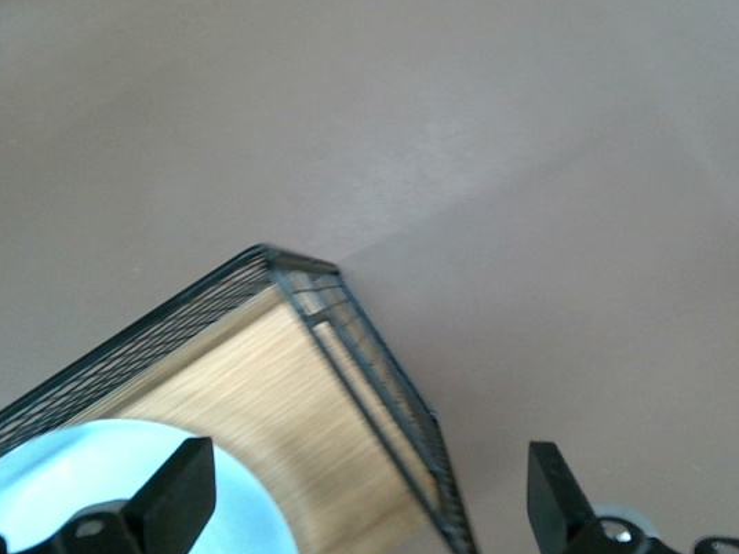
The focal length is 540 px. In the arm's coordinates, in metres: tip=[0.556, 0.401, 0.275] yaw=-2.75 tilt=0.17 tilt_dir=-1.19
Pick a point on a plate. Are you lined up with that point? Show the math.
Plate: at (72, 469)
Where the gripper would land: (386, 401)
Gap right in the image ≈ -0.163 m
Gap up in the image ≈ -0.038 m
Image right, in the arm's axes = (cos(yaw), sin(yaw)) = (cos(-2.75), sin(-2.75)) = (-0.924, -0.382)
Image up, in the arm's axes = (-sin(yaw), cos(yaw)) = (0.382, -0.924)
Move = gap right · image right + gap up · image up = -0.163 · (-0.924, -0.382) + (-0.038) · (0.382, -0.924) = (0.136, 0.097) m
Target = tip + move = (0.556, 0.401) + (0.136, 0.097) = (0.692, 0.498) m
Distance to move = √(0.136² + 0.097²) = 0.167 m
Lined up (within 0.02 m)? 0.167 ≥ 0.02, so no
